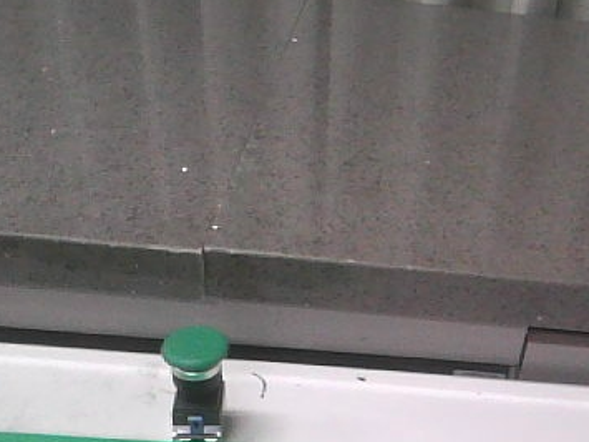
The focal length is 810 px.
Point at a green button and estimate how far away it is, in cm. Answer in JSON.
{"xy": [193, 349], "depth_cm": 48.1}
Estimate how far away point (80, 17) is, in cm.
83.7
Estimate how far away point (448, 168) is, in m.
0.670
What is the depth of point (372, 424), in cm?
55.3
